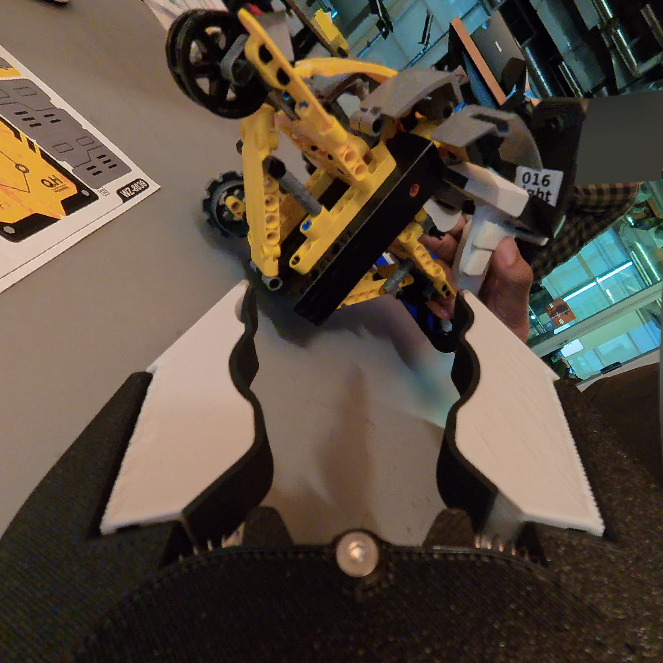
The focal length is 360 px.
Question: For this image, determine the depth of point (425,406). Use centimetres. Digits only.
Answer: 34.6

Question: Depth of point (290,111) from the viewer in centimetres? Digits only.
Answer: 13.5

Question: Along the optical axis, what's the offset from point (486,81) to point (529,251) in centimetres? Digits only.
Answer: -103.8

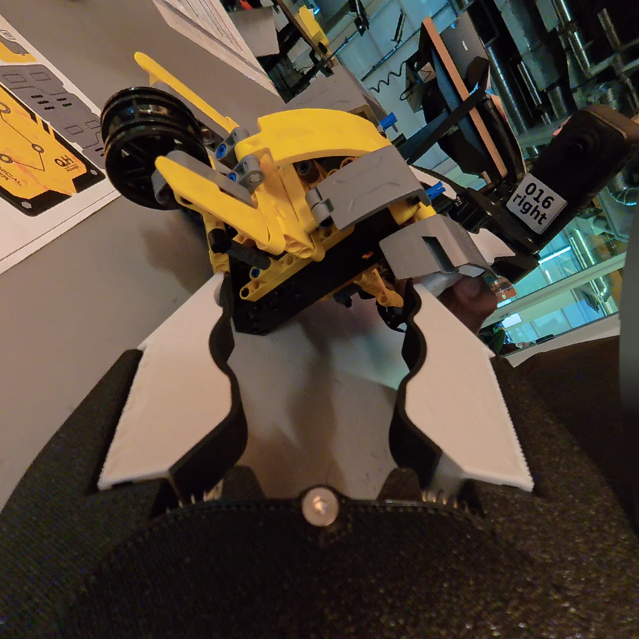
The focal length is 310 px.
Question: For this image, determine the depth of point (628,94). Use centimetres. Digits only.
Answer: 280.4

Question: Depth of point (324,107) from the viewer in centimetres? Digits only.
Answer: 13.8

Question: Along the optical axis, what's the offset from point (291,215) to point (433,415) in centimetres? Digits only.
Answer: -5.4

